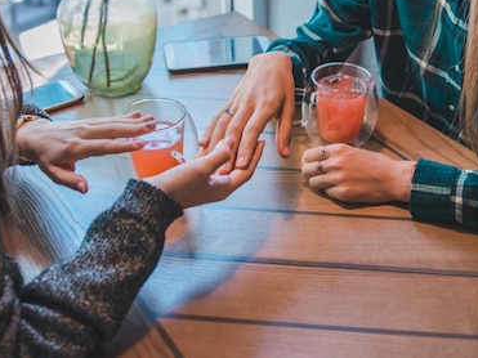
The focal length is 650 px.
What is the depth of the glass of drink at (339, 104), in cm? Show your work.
Edges: (339, 61), (339, 143)
Actual size ≈ 13.2 cm
Size in the image = 143 - 61 = 82 px
Distance = focal length · actual size / size in the image = 650 · 13.2 / 82 = 104.6 cm
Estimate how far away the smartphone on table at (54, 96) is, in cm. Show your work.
Edges: (24, 102), (75, 87)
Actual size ≈ 9.4 cm
Size in the image = √((75 - 24)² + (102 - 87)²) = 53 px
Distance = focal length · actual size / size in the image = 650 · 9.4 / 53 = 115.3 cm
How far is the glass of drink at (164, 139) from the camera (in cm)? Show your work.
Edges: (154, 97), (154, 176)
Actual size ≈ 11.2 cm
Size in the image = 176 - 97 = 79 px
Distance = focal length · actual size / size in the image = 650 · 11.2 / 79 = 92.2 cm
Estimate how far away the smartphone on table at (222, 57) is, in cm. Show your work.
Edges: (164, 58), (266, 49)
Actual size ≈ 21.3 cm
Size in the image = √((266 - 164)² + (58 - 49)²) = 102 px
Distance = focal length · actual size / size in the image = 650 · 21.3 / 102 = 135.7 cm
